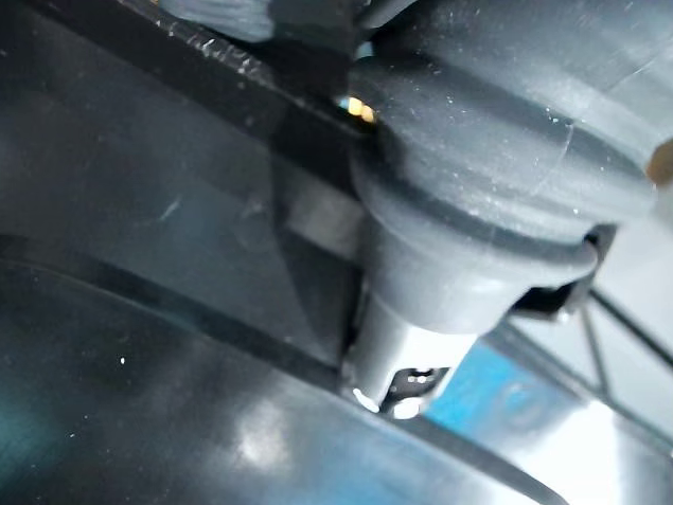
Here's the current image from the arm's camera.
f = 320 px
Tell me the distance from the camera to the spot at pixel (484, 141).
The camera is 0.059m from the spot at pixel (484, 141).
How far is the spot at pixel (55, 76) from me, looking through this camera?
Somewhere near 0.107m.
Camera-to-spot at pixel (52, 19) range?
Estimated at 0.102m.
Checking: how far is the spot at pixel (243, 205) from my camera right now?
Estimated at 0.114m.
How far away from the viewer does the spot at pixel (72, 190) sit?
I'd estimate 0.118m.
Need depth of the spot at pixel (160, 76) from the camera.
It's about 0.100m away.
